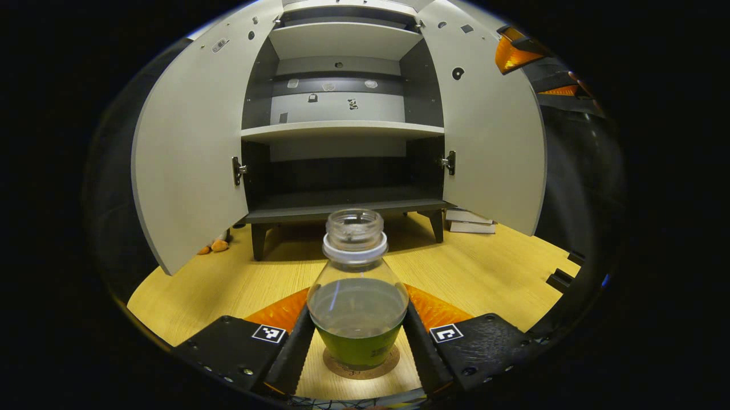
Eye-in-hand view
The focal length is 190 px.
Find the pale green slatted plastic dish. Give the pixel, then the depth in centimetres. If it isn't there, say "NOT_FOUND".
NOT_FOUND
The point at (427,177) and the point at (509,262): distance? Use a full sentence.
The estimated distance from the point at (509,262) to the point at (427,177) is 34.7 cm.
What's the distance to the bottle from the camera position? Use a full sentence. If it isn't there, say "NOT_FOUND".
The estimated depth of the bottle from the camera is 8.6 cm.
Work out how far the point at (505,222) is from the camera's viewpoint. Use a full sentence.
Measured from the camera, the point at (505,222) is 23.3 cm away.
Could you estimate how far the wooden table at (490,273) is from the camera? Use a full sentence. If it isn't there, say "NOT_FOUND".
The wooden table at (490,273) is at a depth of 30.6 cm.
